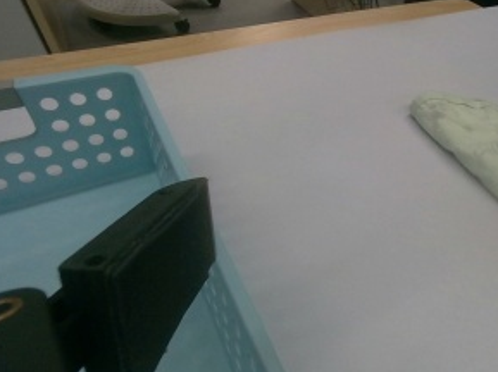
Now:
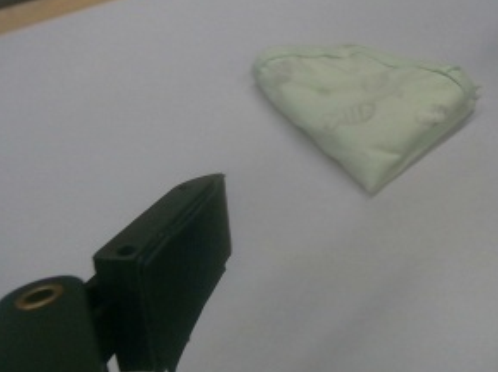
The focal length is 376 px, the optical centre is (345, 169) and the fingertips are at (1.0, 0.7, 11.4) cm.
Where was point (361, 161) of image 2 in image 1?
out of view
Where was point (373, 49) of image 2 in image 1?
out of view
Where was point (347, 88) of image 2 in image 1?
[485, 129]
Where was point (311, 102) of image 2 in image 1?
[460, 134]
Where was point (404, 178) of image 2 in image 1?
out of view
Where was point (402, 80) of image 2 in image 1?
out of view
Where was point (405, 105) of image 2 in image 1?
out of view
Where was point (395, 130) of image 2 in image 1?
out of view
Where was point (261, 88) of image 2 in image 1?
[415, 119]
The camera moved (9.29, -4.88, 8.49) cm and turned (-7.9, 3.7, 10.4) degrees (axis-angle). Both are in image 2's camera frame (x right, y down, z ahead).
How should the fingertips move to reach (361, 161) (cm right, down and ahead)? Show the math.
Match in image 1: out of view, so can't triangulate
Estimated depth ≈ 22.0 cm
Right of the camera = (x − centre x) × depth / focal length = (361 − 345) × 22.0 / 376 = 0.9 cm
Down from the camera = (y − centre y) × depth / focal length = (161 − 169) × 22.0 / 376 = -0.5 cm
Offset = (right, down, depth) − fingertips = (0.9, -0.5, 22.0) − (1.0, 0.7, 11.4) = (-0.1, -1.2, 10.6) cm
Is that point where the fingertips would close? no
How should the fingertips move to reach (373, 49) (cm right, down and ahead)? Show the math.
Match in image 1: out of view, so can't triangulate
Estimated depth ≈ 29.7 cm
Right of the camera = (x − centre x) × depth / focal length = (373 − 345) × 29.7 / 376 = 2.2 cm
Down from the camera = (y − centre y) × depth / focal length = (49 − 169) × 29.7 / 376 = -9.5 cm
Offset = (right, down, depth) − fingertips = (2.2, -9.5, 29.7) − (1.0, 0.7, 11.4) = (1.2, -10.2, 18.3) cm
Is that point where the fingertips would close? no
